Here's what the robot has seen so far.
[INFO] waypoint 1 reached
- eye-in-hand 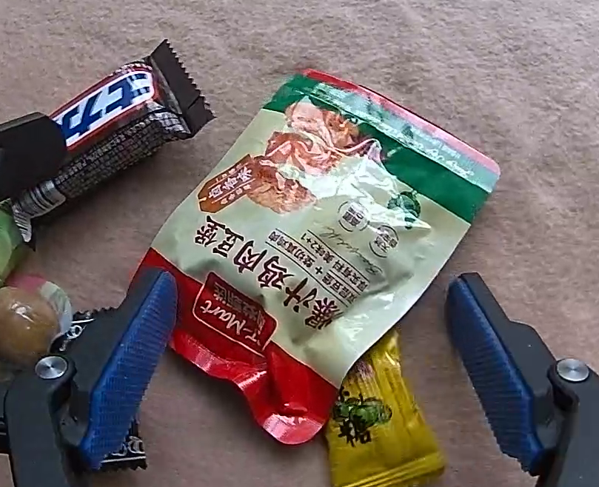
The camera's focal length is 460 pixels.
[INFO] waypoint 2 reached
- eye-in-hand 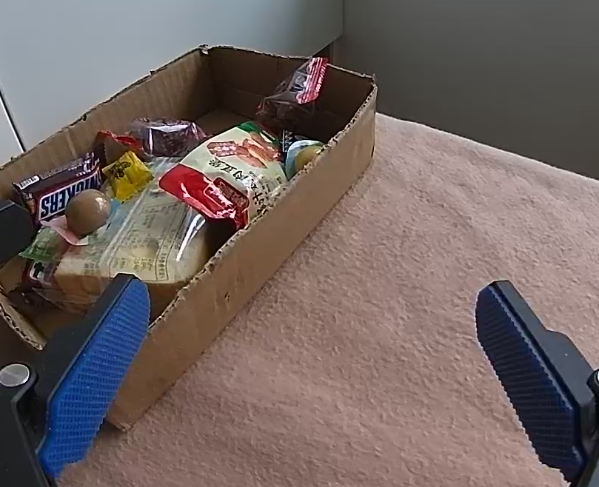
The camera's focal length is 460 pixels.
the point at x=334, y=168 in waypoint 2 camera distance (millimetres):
259
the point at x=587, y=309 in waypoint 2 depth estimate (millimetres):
225
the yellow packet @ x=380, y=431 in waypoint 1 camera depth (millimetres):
105
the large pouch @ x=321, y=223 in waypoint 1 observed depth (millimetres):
115
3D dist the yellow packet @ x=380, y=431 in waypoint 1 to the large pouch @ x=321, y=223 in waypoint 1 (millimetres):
55
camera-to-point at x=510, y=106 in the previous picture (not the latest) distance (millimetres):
135
